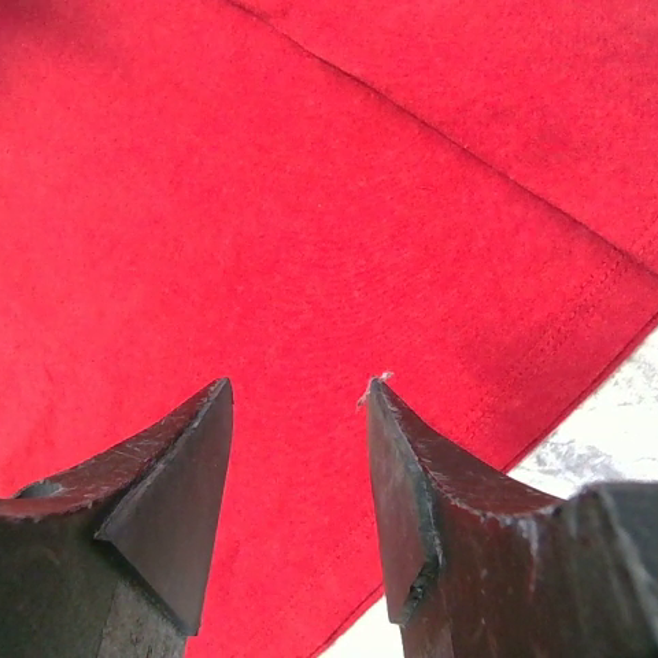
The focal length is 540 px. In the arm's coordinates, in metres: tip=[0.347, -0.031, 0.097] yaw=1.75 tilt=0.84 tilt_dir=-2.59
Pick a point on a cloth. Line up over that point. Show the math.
Cloth: at (136, 202)
Going straight down, the gripper lands at: (382, 350)
Offset right in the picture ~ -0.127 m
Offset up in the picture ~ 0.068 m
Picture right, in the arm's axes = (cos(yaw), sin(yaw)) = (cos(1.75), sin(1.75)) = (-0.178, 0.984)
Picture up, in the arm's axes = (-sin(yaw), cos(yaw)) = (-0.984, -0.178)
Move = offset right * picture right + offset up * picture up = -0.127 * (-0.178, 0.984) + 0.068 * (-0.984, -0.178) = (-0.044, -0.137) m
Goal = tip + move = (0.347, -0.031) + (-0.044, -0.137) = (0.303, -0.168) m
Length of the move = sqrt((-0.044)**2 + (-0.137)**2) = 0.144 m
Lined up before moving (within 0.02 m)? 0.144 >= 0.02, so no
